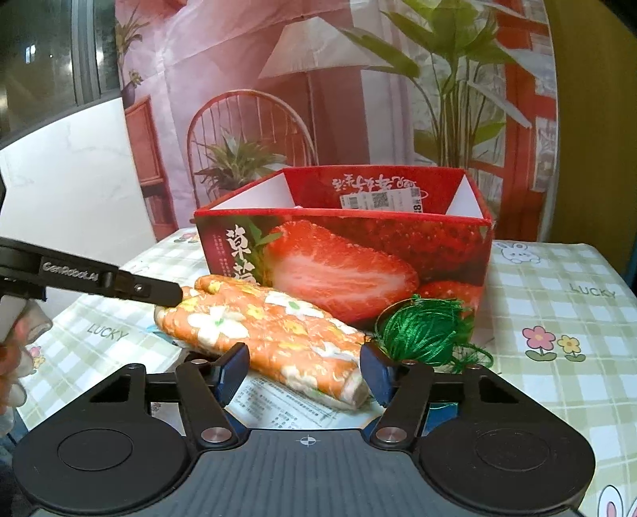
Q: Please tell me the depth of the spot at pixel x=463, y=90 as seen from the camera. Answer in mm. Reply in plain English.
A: The camera sees the spot at pixel x=463, y=90 at a depth of 404 mm.
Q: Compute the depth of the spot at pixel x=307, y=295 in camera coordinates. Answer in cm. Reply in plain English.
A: From the viewpoint of this photo, the spot at pixel x=307, y=295 is 30.5 cm away.
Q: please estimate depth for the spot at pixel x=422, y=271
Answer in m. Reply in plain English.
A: Measured from the camera, the spot at pixel x=422, y=271 is 0.238 m away.
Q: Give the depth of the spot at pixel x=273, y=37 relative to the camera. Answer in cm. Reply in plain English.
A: From where the picture was taken, the spot at pixel x=273, y=37 is about 47.1 cm away.
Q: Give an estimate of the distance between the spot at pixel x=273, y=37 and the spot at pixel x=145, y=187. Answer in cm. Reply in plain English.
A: Taking depth into account, the spot at pixel x=273, y=37 and the spot at pixel x=145, y=187 are 69.6 cm apart.
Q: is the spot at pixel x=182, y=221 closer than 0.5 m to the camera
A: No.
